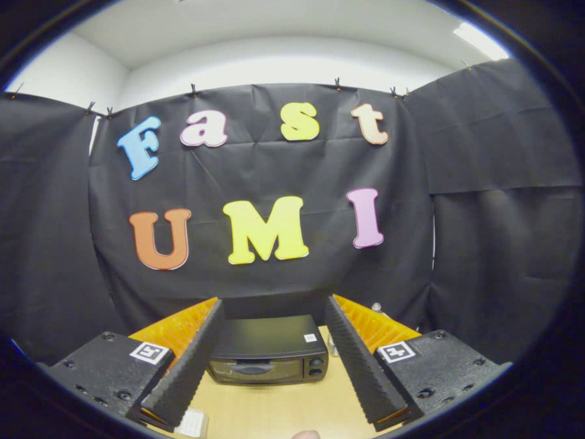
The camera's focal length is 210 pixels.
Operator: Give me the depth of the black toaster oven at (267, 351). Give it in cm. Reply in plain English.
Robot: The camera is separated from the black toaster oven at (267, 351) by 44.3 centimetres.
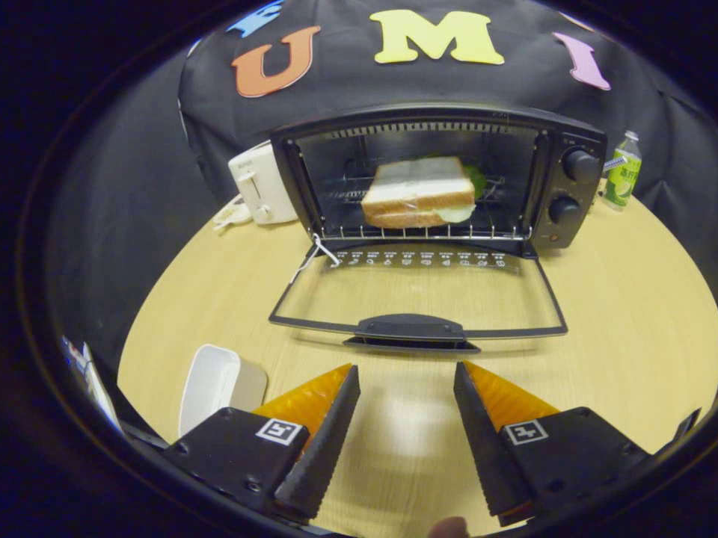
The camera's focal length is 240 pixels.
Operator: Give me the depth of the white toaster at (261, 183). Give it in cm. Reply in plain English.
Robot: The camera is separated from the white toaster at (261, 183) by 35.8 centimetres.
